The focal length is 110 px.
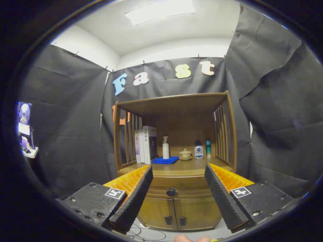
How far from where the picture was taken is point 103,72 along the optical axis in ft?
4.330

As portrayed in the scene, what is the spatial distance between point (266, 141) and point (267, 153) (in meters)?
0.138

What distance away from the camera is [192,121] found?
0.752 metres

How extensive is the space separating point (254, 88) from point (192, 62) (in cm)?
87.1

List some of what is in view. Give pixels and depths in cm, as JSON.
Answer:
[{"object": "drawer", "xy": [177, 185], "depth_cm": 38.3}, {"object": "countertop", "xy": [193, 165], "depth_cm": 54.7}]

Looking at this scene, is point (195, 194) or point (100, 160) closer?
point (195, 194)

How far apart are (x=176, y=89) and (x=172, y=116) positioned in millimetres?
518

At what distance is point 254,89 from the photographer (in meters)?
0.659

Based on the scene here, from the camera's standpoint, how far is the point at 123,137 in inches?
44.64

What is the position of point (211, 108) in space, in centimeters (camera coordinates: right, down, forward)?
(30.7, -9.2, 62.2)

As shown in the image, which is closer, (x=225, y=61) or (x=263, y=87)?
(x=263, y=87)

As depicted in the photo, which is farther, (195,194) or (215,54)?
(215,54)

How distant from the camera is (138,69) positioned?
1.372 metres

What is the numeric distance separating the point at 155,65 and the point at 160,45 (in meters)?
0.796

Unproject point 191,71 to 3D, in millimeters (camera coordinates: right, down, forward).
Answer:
(336, -709, 1163)

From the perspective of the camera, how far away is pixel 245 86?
774mm

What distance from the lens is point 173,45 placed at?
146.9 cm

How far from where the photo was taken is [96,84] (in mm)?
1204
